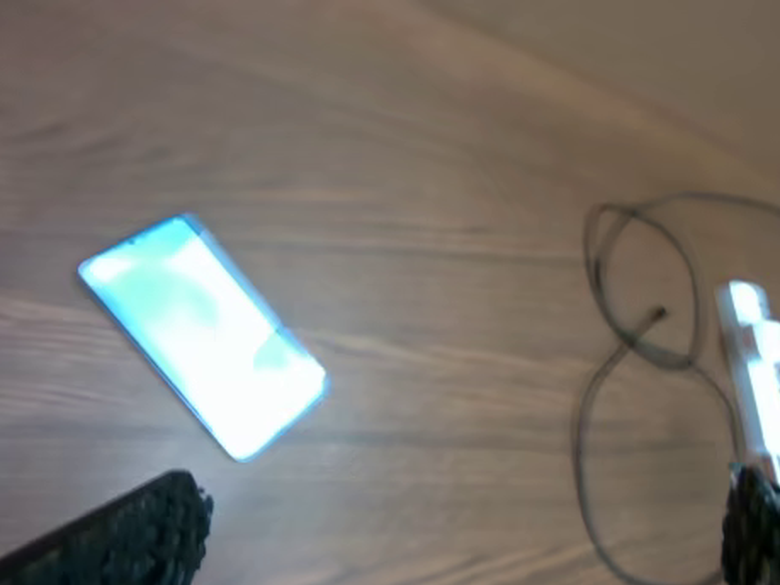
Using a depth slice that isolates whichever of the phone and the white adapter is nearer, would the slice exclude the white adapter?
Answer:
yes
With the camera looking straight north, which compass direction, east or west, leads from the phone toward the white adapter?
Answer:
east
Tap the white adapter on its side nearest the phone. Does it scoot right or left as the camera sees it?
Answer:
right
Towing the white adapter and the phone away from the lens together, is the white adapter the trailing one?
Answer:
no
